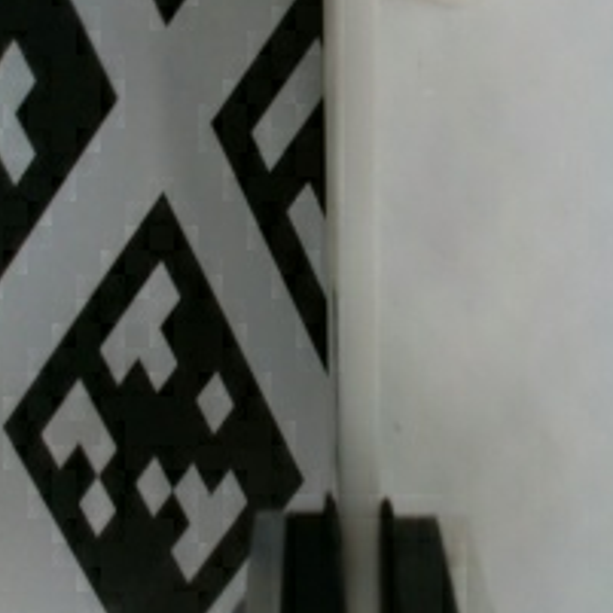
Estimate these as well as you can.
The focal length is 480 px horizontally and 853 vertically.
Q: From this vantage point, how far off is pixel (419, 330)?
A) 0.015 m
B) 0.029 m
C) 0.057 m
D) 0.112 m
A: D
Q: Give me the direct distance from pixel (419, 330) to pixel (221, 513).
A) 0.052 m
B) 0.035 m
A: A
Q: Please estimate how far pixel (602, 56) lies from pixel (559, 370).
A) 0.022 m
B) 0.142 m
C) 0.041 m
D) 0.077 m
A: C
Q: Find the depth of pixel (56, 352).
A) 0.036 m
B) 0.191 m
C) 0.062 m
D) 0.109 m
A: D
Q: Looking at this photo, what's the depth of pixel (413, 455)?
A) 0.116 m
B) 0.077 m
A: A
